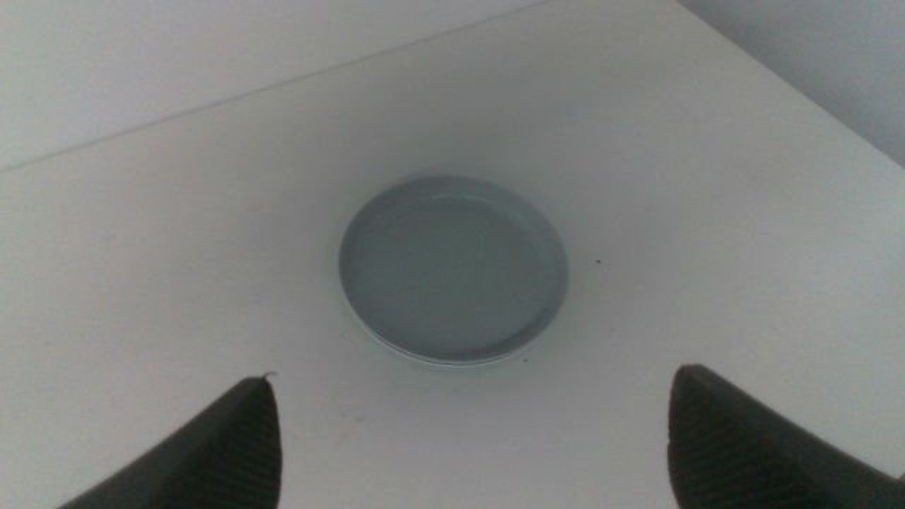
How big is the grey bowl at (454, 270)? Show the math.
Real size ≈ 18.6 cm
Edges: (340, 270), (566, 270)
Apparent size = 566 - 340 = 226 px
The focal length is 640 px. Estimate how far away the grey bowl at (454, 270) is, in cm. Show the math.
Distance = focal length · real size / apparent size = 640 · 18.6 / 226 = 52.7 cm
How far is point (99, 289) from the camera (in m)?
0.503
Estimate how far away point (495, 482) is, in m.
0.436
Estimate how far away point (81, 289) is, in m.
0.502
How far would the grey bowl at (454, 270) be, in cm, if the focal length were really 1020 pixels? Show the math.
Distance = focal length · real size / apparent size = 1020 · 18.6 / 226 = 83.9 cm
